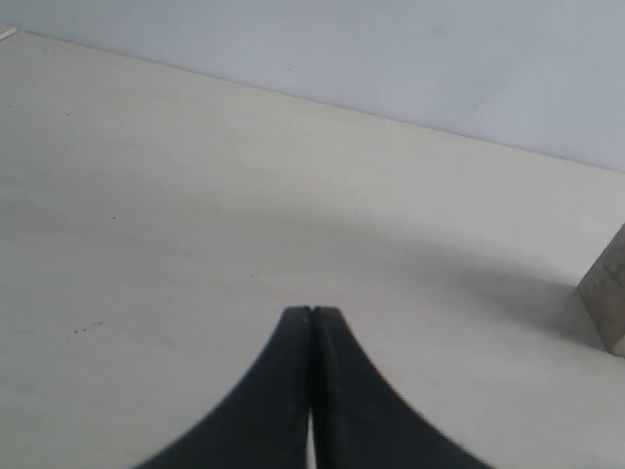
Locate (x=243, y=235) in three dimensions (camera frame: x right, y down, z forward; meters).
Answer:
(-0.059, 0.000, 0.424)

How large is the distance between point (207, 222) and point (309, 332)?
13.29 inches

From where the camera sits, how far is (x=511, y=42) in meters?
0.61

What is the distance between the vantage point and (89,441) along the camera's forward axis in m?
0.27

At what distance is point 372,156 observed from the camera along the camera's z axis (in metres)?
0.59

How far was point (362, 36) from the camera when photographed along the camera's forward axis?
61.6 centimetres

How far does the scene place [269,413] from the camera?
7.4 centimetres

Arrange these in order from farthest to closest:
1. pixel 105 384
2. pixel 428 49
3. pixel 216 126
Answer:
1. pixel 428 49
2. pixel 216 126
3. pixel 105 384

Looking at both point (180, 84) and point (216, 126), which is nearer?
point (216, 126)

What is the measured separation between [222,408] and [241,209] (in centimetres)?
38.3

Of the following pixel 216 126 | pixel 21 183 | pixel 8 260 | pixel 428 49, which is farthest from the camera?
pixel 428 49

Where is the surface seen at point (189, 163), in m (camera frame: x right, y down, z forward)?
(-0.123, -0.071, 0.491)

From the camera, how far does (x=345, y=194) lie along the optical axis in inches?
20.04

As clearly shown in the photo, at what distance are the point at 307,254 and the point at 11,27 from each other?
21.05 inches

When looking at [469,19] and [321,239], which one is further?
[469,19]

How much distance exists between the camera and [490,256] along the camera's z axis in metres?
0.48

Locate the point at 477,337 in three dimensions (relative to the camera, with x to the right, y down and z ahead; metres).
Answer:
(0.128, 0.080, 0.391)

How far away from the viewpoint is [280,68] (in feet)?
2.14

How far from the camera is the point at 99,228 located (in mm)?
391

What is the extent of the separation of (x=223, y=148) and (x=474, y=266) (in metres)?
0.28

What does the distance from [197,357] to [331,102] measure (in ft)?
1.49

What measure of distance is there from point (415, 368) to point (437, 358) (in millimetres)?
22

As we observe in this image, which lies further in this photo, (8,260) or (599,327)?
(599,327)
